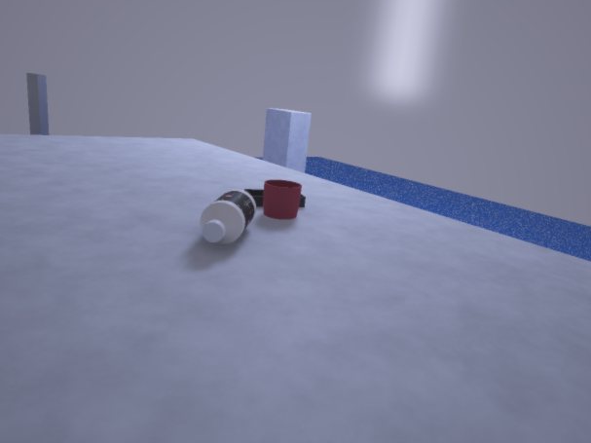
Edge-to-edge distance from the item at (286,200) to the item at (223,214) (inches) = 3
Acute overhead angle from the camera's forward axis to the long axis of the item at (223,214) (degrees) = 4
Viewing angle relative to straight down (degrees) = 73
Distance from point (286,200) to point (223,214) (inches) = 8
